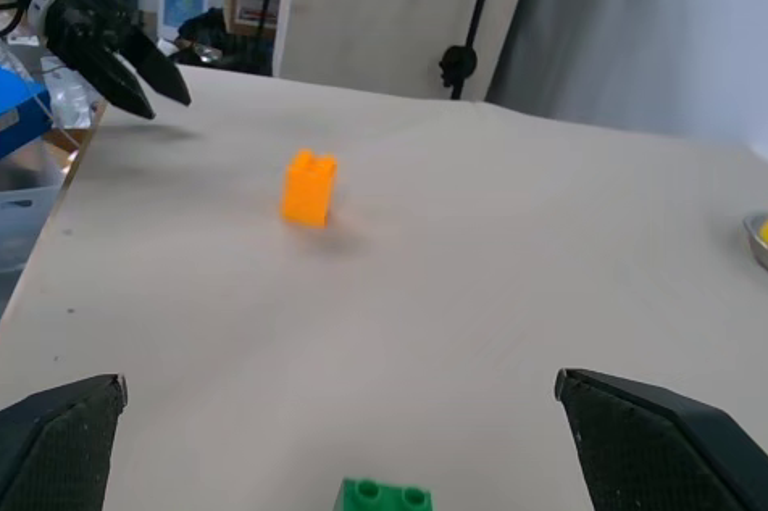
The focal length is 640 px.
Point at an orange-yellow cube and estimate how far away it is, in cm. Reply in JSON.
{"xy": [312, 174], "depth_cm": 41.4}
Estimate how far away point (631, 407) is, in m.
0.08
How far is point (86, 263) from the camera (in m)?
0.37
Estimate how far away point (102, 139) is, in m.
0.51
